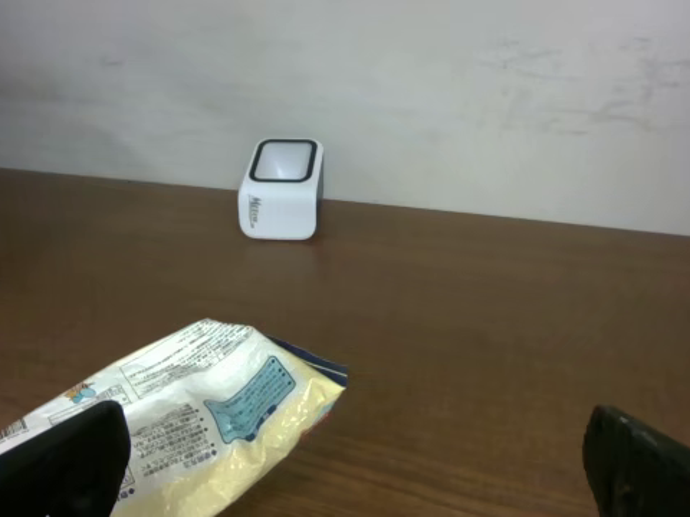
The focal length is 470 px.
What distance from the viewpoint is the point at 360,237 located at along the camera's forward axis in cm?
56.1

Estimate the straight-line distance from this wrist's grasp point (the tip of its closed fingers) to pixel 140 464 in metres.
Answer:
0.20

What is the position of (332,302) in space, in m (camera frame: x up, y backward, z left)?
(-0.041, -0.441, 0.011)

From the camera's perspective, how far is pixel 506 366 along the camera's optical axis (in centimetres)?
36.0

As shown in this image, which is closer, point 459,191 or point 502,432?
point 502,432

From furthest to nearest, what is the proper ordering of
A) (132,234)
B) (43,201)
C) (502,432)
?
(43,201)
(132,234)
(502,432)

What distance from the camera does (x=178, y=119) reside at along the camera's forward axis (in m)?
0.68

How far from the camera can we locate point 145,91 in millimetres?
669

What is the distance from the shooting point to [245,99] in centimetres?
63.3

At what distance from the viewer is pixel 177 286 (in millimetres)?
470

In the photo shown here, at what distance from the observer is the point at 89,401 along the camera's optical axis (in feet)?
0.92

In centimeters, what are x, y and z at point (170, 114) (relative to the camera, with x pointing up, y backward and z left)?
(20.8, -67.5, 25.1)

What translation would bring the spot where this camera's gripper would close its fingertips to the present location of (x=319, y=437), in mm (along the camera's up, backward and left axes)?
(-82, -210, 18)

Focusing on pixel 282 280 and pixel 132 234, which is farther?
pixel 132 234

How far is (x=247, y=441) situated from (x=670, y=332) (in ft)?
1.20

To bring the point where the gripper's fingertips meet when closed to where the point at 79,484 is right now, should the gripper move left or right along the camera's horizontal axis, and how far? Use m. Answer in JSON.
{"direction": "left", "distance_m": 0.048}

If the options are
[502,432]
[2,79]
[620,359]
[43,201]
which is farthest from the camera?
[2,79]

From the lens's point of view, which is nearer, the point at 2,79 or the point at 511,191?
the point at 511,191

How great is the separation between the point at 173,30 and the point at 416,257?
17.33 inches

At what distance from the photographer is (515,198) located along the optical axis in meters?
0.59

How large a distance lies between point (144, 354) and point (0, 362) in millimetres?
148

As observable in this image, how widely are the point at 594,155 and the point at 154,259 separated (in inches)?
20.54

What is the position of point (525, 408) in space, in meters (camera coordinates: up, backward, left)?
(-0.105, -0.324, -0.127)

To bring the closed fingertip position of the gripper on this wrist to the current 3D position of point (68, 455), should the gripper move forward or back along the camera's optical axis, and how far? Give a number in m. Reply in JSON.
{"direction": "back", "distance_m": 0.018}

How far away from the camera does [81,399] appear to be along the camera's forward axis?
0.927 ft

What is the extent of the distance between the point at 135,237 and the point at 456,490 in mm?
463

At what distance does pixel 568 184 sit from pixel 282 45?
1.300 feet
